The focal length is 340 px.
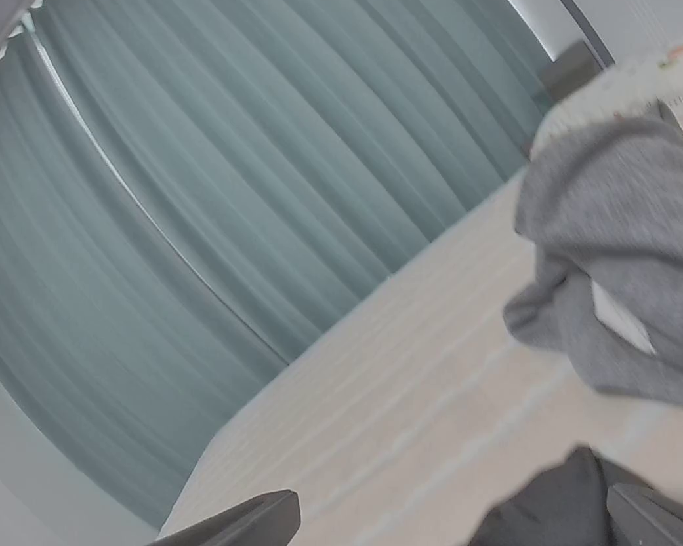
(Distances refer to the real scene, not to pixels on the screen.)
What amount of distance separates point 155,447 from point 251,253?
119.8 centimetres

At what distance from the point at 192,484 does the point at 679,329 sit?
1133 mm

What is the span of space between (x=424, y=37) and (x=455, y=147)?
18.74 inches

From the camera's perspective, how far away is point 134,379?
1579mm

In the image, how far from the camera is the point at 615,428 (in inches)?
4.78

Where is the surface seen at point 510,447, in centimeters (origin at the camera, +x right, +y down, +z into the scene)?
(9.9, 10.6, 17.1)

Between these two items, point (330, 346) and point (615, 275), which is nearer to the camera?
point (615, 275)

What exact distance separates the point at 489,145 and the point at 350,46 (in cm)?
66.6

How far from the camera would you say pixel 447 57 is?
4.030ft

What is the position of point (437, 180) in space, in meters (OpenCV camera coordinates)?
(0.358, -0.366, 1.279)

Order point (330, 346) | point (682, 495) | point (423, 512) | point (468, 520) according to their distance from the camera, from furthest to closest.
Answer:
point (330, 346) → point (423, 512) → point (468, 520) → point (682, 495)

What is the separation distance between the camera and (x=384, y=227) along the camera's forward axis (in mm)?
1328

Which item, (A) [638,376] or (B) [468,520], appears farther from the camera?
(B) [468,520]

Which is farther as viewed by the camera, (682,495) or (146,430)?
(146,430)

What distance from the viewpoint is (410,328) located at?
497mm

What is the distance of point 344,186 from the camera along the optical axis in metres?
1.32

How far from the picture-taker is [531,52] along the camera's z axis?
1188 mm

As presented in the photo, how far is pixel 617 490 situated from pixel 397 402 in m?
0.29

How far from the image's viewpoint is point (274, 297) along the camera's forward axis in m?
1.42

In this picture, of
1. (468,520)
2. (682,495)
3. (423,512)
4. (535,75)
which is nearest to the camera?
(682,495)

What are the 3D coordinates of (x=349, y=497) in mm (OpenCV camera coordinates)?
(-3, 193, 261)

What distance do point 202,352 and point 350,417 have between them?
127.9cm

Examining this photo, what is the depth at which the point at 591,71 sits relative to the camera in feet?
2.99
